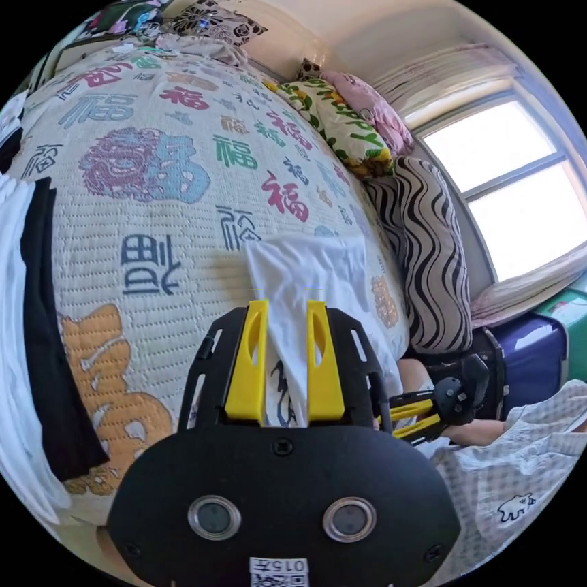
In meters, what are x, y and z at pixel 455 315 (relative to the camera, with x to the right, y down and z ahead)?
(0.635, 0.082, 0.590)

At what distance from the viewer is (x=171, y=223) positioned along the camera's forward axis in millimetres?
176

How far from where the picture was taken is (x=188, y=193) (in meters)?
0.20

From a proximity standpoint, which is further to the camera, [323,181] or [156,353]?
[323,181]

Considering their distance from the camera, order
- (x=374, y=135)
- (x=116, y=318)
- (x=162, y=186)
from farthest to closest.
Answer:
(x=374, y=135), (x=162, y=186), (x=116, y=318)

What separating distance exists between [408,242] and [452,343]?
45.7 centimetres

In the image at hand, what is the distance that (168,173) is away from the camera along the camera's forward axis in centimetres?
18.3

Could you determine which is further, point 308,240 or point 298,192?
point 298,192

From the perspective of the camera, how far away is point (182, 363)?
0.15m

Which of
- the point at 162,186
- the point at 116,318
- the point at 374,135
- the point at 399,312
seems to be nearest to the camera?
the point at 116,318

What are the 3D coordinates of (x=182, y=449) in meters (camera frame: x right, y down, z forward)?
(-0.033, 0.047, 0.040)

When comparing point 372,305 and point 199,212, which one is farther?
point 372,305

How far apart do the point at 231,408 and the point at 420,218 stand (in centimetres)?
91.9

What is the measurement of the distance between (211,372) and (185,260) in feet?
0.49

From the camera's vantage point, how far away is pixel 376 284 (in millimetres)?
517

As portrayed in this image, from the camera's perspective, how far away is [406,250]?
2.480 feet

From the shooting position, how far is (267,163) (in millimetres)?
335

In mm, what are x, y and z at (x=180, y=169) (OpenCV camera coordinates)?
(-150, -167, 196)

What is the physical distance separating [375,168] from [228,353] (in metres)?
1.27

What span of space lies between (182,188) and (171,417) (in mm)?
249

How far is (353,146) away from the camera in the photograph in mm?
766

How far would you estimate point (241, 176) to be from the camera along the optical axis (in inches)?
10.85

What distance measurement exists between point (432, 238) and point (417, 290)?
230mm
